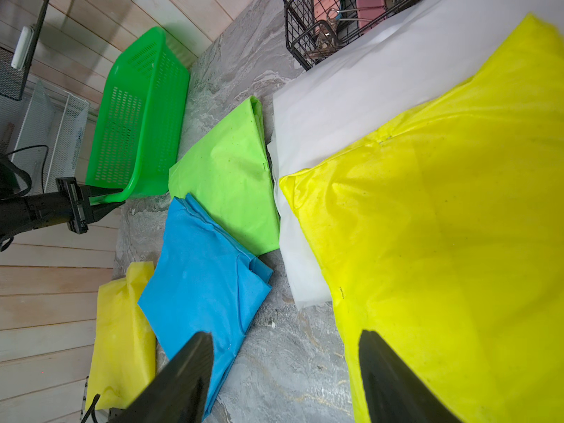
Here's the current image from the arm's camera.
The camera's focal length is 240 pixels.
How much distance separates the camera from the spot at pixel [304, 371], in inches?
10.6 inches
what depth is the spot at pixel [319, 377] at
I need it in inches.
10.0 inches
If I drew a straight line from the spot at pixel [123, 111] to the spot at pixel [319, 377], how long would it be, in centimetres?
75.0 centimetres
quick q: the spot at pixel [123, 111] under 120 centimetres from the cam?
yes
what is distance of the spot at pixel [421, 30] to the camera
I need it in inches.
7.7 inches
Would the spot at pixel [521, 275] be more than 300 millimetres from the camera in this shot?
no
